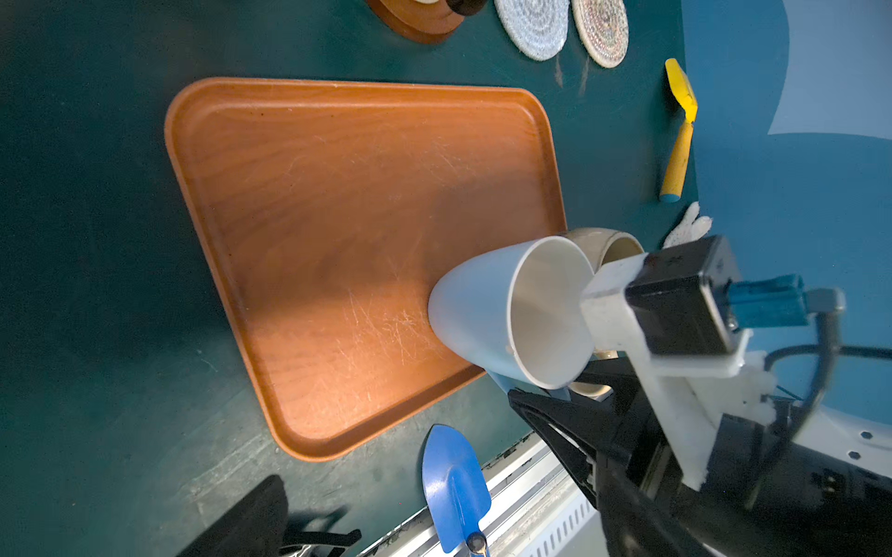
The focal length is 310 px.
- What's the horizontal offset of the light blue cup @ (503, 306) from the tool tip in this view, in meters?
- It's 0.037 m to the right.
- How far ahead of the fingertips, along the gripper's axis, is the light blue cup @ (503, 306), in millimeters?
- 92 mm along the approach axis.
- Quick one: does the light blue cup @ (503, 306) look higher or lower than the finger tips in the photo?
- In the photo, the light blue cup @ (503, 306) appears higher than the finger tips.
